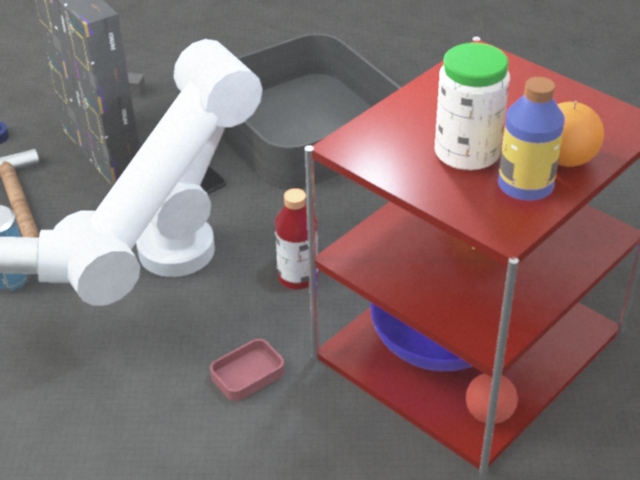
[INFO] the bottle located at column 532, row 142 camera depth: 1.11 m
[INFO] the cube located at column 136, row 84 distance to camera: 1.95 m
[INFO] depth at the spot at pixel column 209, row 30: 2.15 m
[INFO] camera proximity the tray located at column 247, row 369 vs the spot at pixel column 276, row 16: the tray located at column 247, row 369
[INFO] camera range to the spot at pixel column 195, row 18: 2.19 m
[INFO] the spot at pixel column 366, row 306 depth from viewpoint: 1.56 m
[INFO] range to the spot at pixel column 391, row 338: 1.47 m
